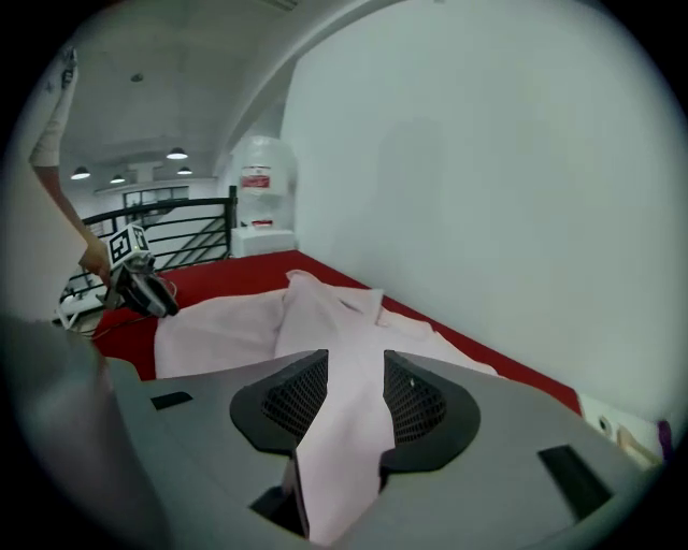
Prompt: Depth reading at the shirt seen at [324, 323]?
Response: About 13 in.

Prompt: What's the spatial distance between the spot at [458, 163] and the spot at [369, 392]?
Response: About 20 in.

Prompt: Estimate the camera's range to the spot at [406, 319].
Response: About 15 in.

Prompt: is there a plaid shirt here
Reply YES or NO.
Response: NO.

